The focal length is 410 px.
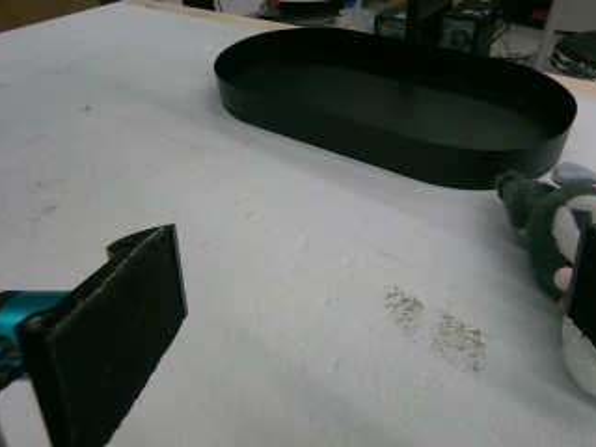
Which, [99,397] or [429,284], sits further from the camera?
[429,284]

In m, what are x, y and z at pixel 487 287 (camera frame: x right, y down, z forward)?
(0.093, 0.032, 0.192)

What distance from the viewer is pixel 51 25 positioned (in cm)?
58.2

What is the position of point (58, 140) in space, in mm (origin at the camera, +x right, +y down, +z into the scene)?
(-187, -65, 333)

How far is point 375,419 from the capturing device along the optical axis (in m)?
0.15

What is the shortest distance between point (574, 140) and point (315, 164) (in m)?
0.19

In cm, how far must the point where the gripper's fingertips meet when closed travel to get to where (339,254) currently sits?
10.6

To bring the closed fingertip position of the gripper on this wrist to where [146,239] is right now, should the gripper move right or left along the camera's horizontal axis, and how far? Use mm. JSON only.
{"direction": "left", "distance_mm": 47}

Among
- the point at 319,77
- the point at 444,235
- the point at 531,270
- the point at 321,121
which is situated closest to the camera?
the point at 531,270

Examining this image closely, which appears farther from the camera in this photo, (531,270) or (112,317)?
(531,270)

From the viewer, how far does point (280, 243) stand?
22.7cm

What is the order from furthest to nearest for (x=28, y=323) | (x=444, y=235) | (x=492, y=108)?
(x=492, y=108), (x=444, y=235), (x=28, y=323)

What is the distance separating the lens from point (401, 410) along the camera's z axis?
15.3cm

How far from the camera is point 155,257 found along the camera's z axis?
8.0 centimetres

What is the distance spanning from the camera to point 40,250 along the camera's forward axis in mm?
238

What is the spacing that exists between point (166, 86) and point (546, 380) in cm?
38.5

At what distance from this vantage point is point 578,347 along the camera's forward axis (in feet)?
0.47

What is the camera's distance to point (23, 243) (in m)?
0.24

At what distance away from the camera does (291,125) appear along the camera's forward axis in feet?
0.99

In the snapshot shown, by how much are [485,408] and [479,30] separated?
5.553 ft

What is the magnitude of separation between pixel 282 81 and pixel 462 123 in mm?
175

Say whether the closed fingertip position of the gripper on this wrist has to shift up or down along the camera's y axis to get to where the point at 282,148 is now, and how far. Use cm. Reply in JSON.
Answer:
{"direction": "up", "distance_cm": 6.2}

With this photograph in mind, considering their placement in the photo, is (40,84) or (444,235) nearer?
(444,235)

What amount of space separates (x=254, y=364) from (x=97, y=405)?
4.54 inches

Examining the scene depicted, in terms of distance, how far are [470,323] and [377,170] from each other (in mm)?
126

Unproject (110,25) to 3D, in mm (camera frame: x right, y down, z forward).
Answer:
(-252, -269, 567)

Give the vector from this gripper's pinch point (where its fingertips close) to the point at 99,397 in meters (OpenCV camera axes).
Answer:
(-0.048, 0.020, -0.047)
